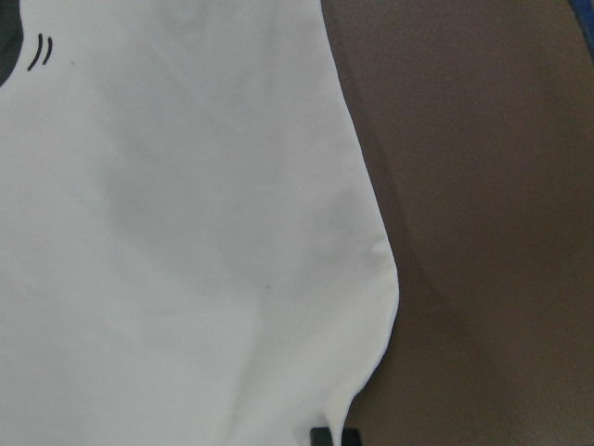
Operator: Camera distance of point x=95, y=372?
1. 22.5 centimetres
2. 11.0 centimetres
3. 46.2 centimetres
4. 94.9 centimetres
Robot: 1
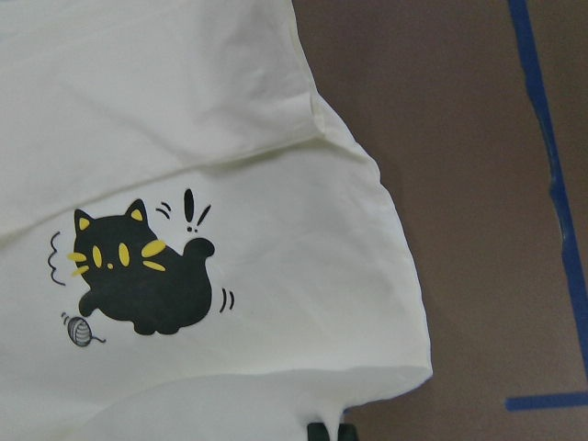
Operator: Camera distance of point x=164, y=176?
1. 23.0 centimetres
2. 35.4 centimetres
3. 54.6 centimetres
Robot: 2
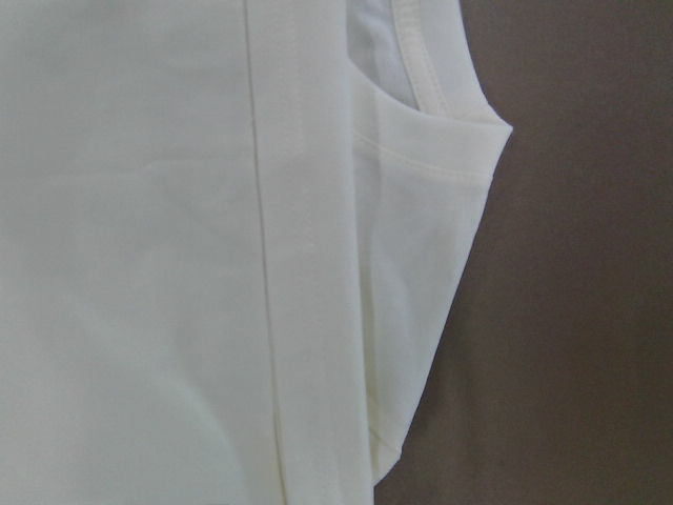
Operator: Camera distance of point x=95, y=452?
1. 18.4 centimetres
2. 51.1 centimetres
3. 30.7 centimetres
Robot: 1
